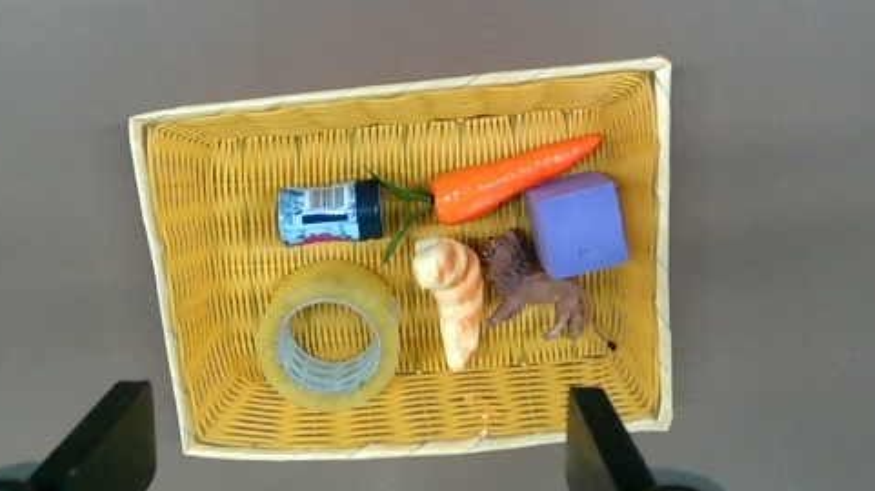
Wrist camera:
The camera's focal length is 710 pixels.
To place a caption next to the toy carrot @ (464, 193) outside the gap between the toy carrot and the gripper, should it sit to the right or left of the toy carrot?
right
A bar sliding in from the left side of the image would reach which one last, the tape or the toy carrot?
the toy carrot
